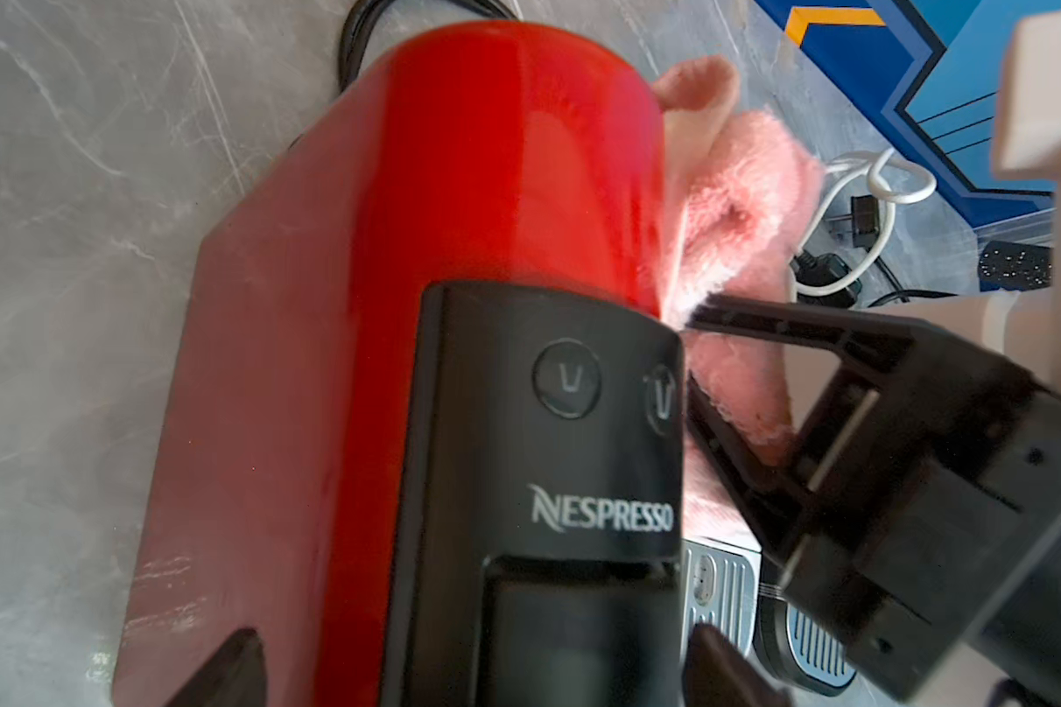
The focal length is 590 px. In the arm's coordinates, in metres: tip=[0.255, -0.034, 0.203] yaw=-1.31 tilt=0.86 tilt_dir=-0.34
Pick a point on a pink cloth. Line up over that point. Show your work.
Pink cloth: at (739, 209)
Where the gripper would land: (478, 656)
Gap right in the picture ≈ 0.087 m
Gap up in the picture ≈ 0.092 m
Picture right, in the arm's axes = (cos(yaw), sin(yaw)) = (cos(-1.31), sin(-1.31)) = (0.258, -0.966)
Picture up, in the arm's axes = (-sin(yaw), cos(yaw)) = (0.966, 0.258)
Move = gap right · picture right + gap up · picture up = 0.087 · (0.258, -0.966) + 0.092 · (0.966, 0.258) = (0.111, -0.060) m
New position = tip + move = (0.255, -0.034) + (0.111, -0.060) = (0.366, -0.094) m
Length of the move = √(0.111² + (-0.060)²) = 0.126 m
Lined up before moving (within 0.02 m)? 0.126 ≥ 0.02, so no
